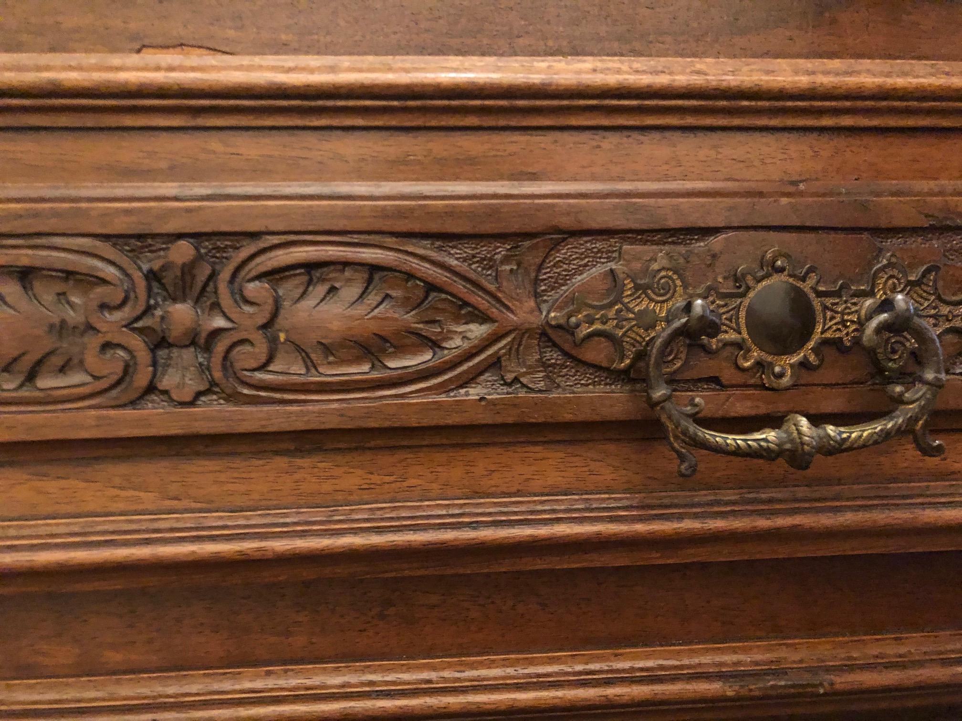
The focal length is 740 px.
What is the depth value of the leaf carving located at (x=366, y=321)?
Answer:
239 millimeters.
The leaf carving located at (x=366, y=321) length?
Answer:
70 millimeters.
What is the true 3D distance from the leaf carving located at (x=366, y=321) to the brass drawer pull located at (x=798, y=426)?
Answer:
140 millimeters.
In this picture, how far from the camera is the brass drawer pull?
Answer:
230 millimeters.
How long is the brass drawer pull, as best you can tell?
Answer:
93 millimeters.
